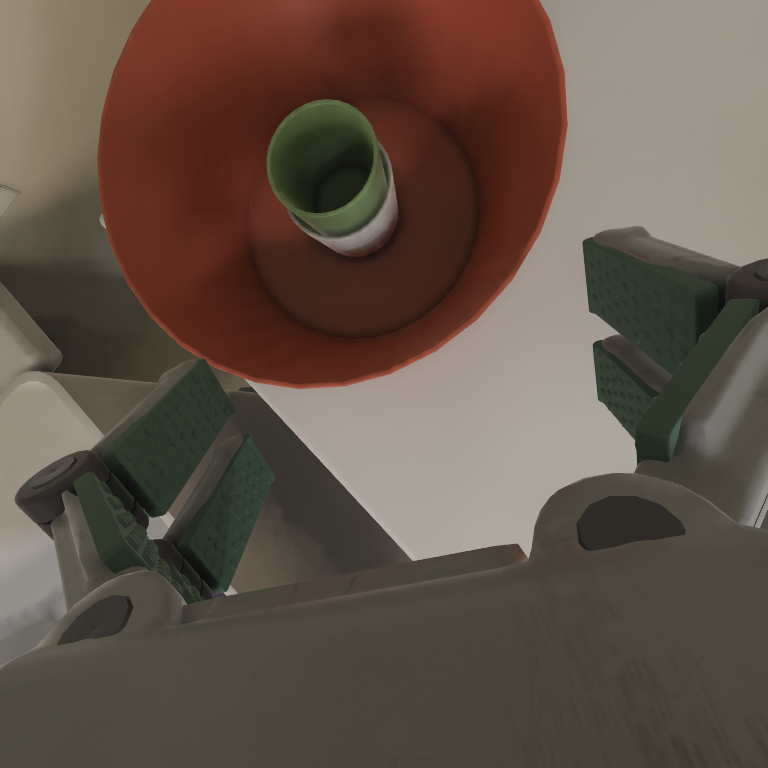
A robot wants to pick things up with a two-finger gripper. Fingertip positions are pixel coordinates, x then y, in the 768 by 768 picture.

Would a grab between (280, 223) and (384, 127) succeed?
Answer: Yes

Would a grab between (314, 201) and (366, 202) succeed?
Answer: No

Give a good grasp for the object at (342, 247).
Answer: [[278, 232], [403, 141]]

